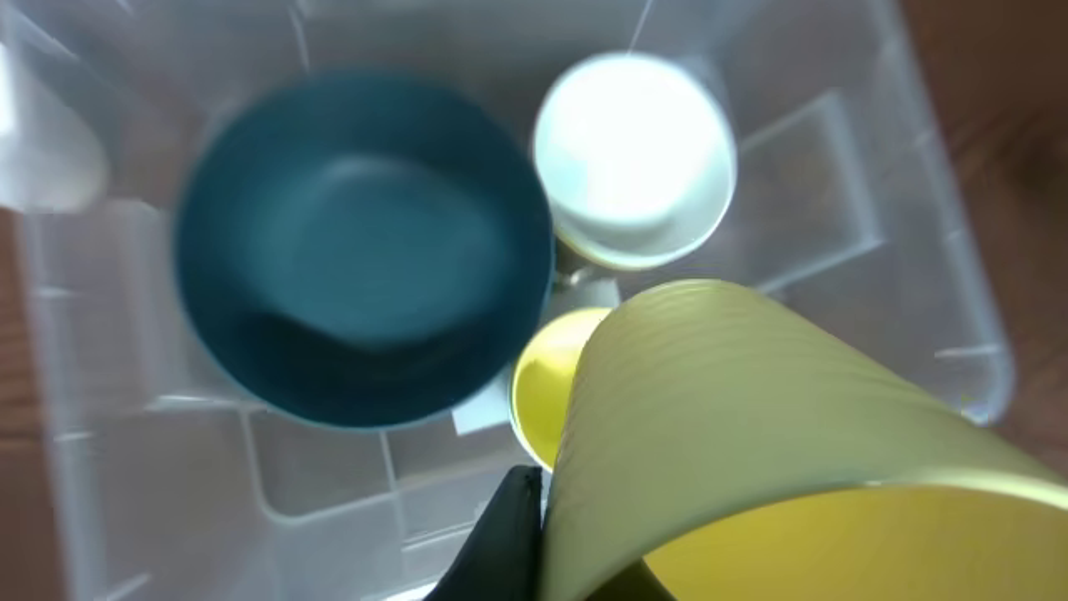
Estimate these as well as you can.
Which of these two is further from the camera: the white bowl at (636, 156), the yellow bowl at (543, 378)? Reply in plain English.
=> The white bowl is the more distant one.
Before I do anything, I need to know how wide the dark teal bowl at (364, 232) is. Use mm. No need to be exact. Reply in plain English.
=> Around 163 millimetres across.
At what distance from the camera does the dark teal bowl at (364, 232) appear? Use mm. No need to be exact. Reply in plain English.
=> Maybe 303 millimetres.
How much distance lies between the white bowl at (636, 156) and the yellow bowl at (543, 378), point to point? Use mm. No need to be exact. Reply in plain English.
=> Best guess: 189 millimetres.
